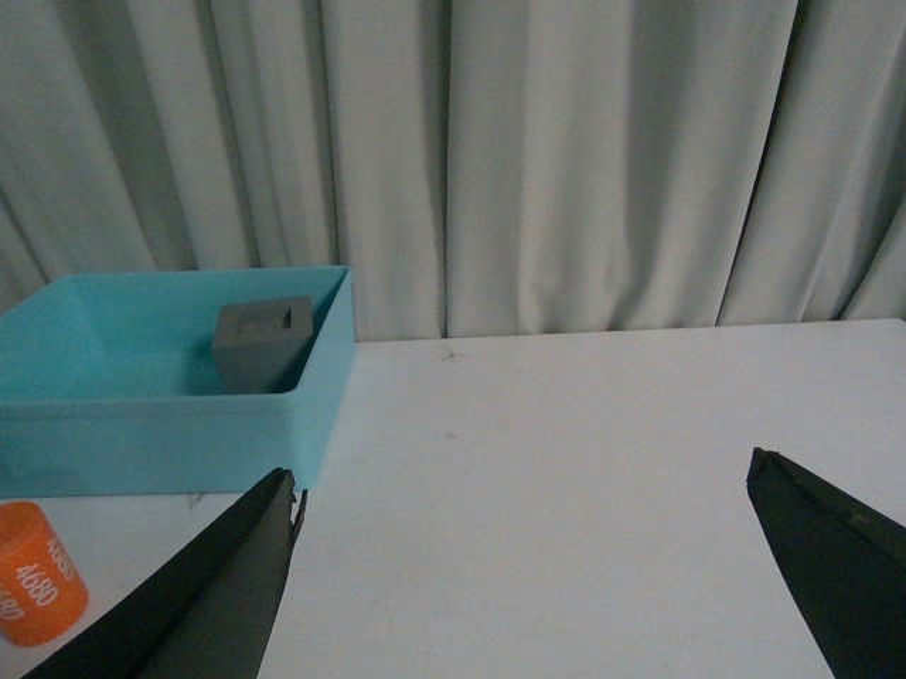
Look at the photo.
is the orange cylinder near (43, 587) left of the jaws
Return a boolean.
true
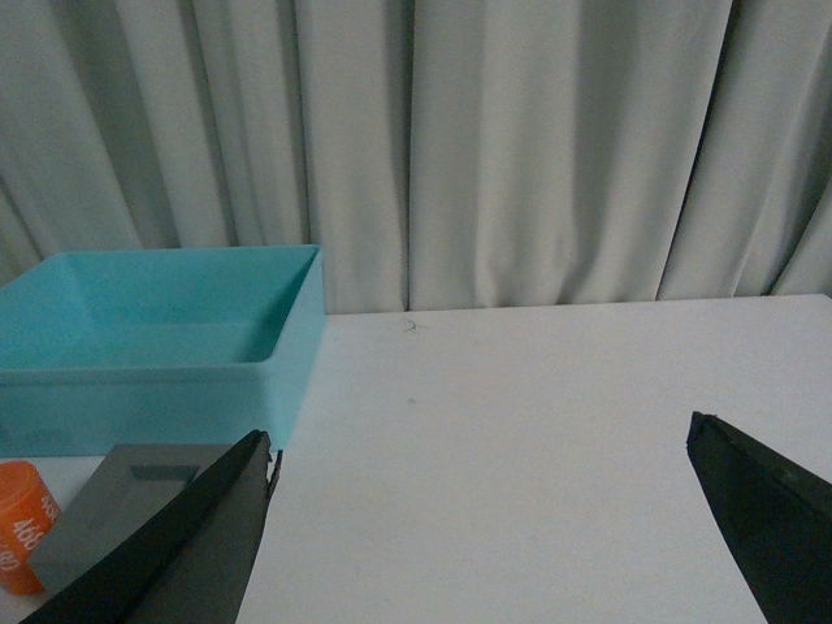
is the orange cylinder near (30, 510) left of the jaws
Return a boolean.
true
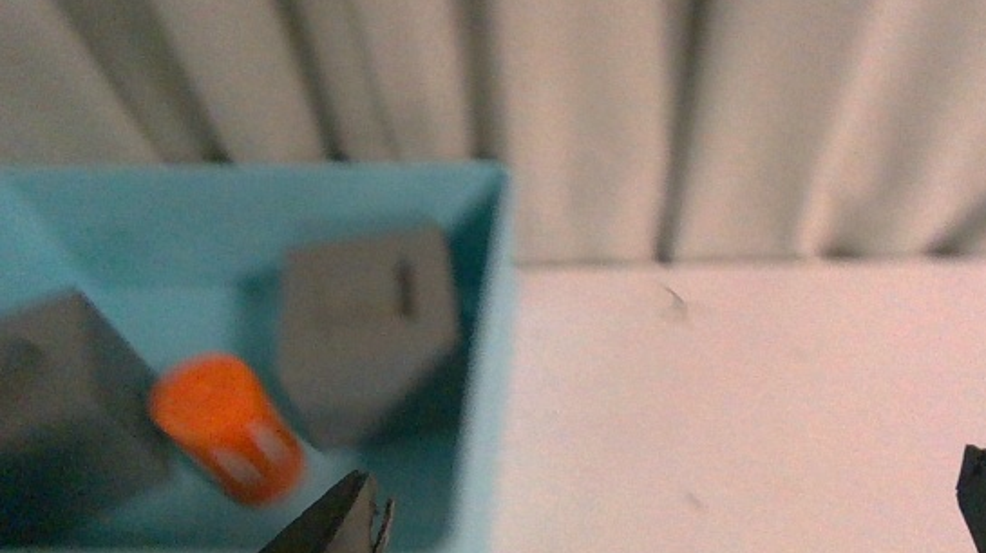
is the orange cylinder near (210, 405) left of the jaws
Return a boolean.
true
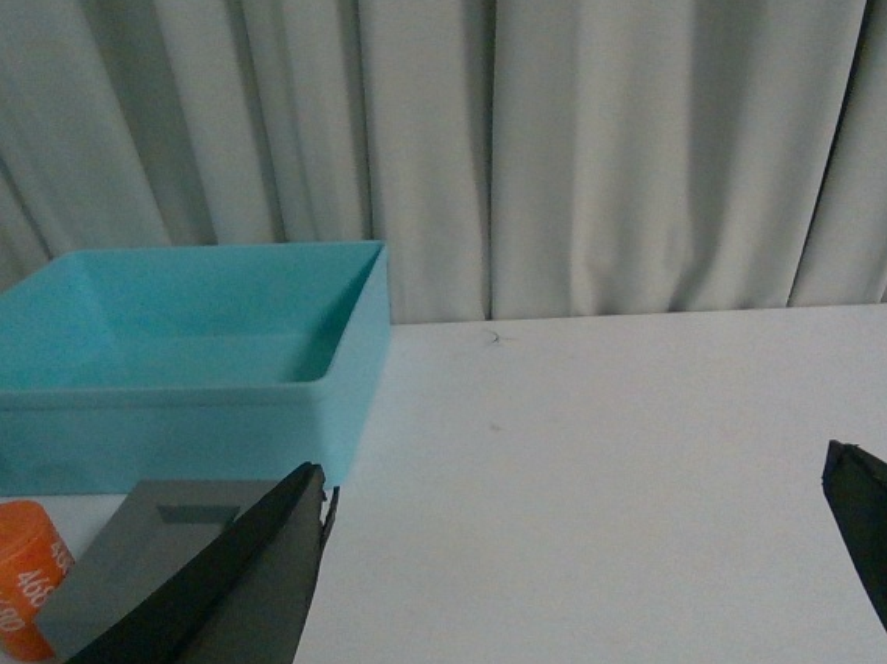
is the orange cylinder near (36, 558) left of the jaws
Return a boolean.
true
